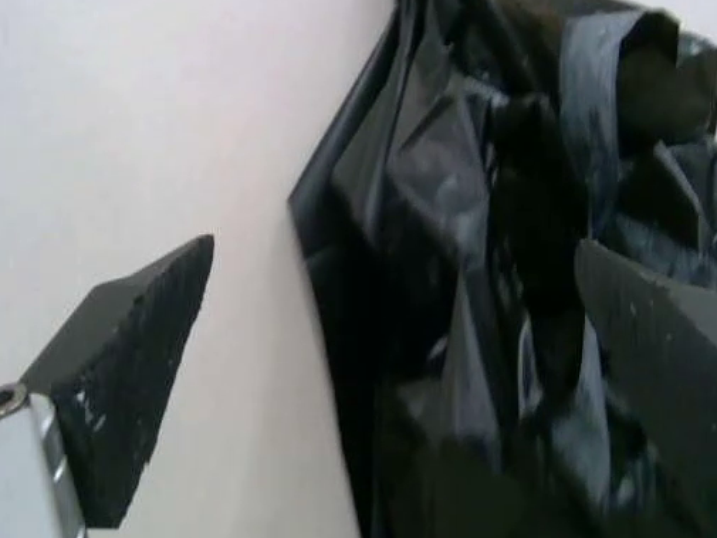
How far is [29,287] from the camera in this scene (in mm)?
323

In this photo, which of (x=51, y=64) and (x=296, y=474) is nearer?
(x=51, y=64)

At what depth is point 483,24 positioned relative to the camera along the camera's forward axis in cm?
34.3

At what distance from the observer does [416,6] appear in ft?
1.172

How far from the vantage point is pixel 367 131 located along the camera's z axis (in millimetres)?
338

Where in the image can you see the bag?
[501, 195]

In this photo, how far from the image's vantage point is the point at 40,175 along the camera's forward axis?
317mm

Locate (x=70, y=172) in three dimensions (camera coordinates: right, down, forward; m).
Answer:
(-0.205, -0.051, 0.323)

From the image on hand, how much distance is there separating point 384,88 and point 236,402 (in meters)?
0.224

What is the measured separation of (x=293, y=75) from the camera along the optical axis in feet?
1.199

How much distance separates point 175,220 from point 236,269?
54 millimetres

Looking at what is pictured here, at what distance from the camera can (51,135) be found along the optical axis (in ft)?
1.037

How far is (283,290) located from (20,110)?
0.207 m

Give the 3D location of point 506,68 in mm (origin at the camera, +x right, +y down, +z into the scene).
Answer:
(110, -111, 338)

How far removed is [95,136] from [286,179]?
13.9 cm

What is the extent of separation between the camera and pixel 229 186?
1.180 ft
